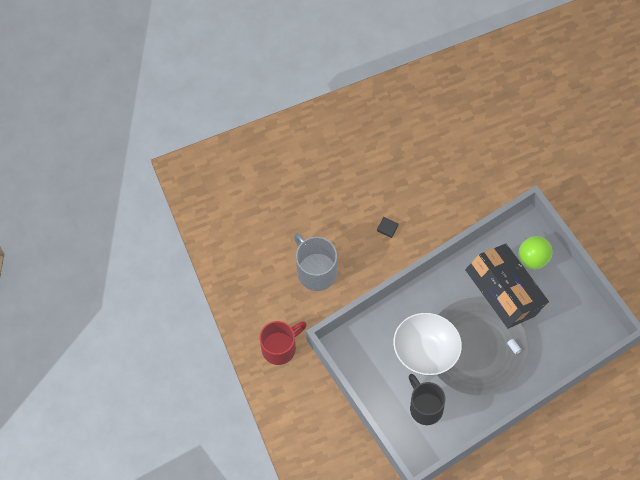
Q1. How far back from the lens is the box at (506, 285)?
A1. about 3.99m

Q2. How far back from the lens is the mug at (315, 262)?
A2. about 4.12m

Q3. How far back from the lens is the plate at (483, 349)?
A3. about 4.04m

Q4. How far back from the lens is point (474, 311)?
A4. about 4.06m

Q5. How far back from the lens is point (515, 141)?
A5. about 4.21m

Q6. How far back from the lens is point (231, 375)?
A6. about 4.70m

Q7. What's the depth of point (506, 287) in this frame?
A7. about 3.99m

